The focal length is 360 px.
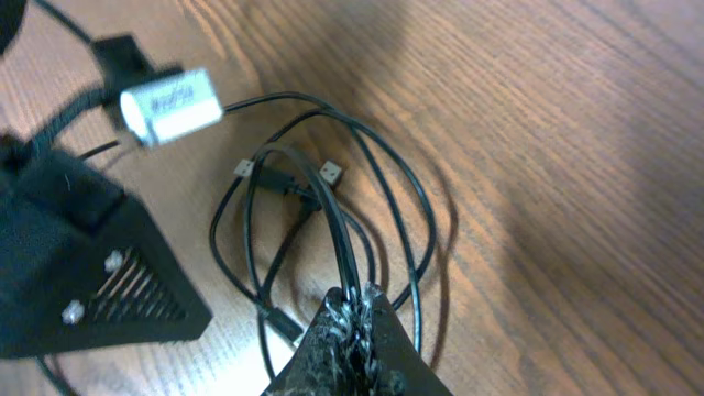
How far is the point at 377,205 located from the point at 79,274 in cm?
15.9

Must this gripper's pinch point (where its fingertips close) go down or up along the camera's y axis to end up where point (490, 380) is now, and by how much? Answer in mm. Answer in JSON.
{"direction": "down", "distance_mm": 64}

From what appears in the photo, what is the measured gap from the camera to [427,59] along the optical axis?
0.256 metres

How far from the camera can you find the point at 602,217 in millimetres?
202

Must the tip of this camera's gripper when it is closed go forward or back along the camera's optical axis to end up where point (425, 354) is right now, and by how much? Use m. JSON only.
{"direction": "forward", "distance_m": 0.107}

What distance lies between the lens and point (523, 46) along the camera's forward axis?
0.243 m

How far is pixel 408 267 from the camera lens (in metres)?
0.216

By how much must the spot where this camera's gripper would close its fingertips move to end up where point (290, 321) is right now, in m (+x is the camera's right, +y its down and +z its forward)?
(-0.036, 0.044, 0.128)

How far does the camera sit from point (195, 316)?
0.171 m

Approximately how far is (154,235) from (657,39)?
0.308 meters

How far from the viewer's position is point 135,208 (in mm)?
132

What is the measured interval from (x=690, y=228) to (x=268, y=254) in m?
0.244

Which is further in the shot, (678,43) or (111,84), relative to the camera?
(678,43)

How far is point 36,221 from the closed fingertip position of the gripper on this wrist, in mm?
99

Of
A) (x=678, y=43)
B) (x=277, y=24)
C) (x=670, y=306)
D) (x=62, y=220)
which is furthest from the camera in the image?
(x=277, y=24)

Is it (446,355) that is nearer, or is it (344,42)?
(446,355)

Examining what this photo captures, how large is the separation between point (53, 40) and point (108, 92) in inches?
12.44

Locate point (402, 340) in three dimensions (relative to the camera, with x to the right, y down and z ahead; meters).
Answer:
(0.011, 0.029, 0.071)

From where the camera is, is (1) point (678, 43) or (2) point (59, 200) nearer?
(2) point (59, 200)

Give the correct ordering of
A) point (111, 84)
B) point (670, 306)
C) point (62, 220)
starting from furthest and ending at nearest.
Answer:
1. point (670, 306)
2. point (111, 84)
3. point (62, 220)

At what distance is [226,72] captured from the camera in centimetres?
29.4

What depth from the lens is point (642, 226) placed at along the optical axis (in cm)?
19.6

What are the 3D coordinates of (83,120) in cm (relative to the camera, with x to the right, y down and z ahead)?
(-23.6, -6.7, 31.4)

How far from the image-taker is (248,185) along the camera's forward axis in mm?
256

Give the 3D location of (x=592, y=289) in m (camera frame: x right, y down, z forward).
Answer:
(0.133, 0.051, 0.193)

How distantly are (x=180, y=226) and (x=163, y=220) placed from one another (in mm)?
17

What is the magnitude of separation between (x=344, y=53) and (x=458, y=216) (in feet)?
0.494
